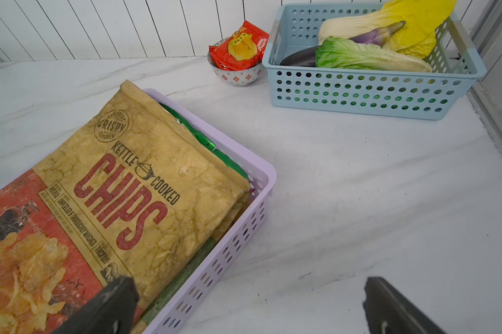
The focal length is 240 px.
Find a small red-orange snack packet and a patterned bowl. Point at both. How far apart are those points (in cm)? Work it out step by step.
Small red-orange snack packet: pixel (238, 53), depth ≈ 44.7 cm
Patterned bowl: pixel (238, 79), depth ≈ 43.2 cm
Difference across the image ≈ 4.9 cm
Depth difference = 44.7 - 43.2 = 1.5 cm
Straight-line distance = sqrt(difference across the image^2 + depth difference^2) = sqrt(4.9^2 + 1.5^2) = 5.1 cm
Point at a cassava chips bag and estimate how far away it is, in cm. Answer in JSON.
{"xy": [126, 199], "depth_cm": 25.7}
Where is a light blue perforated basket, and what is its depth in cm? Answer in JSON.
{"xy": [417, 95], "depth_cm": 34.7}
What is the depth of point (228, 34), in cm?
54.7
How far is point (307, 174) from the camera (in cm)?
34.4
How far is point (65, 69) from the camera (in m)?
0.598
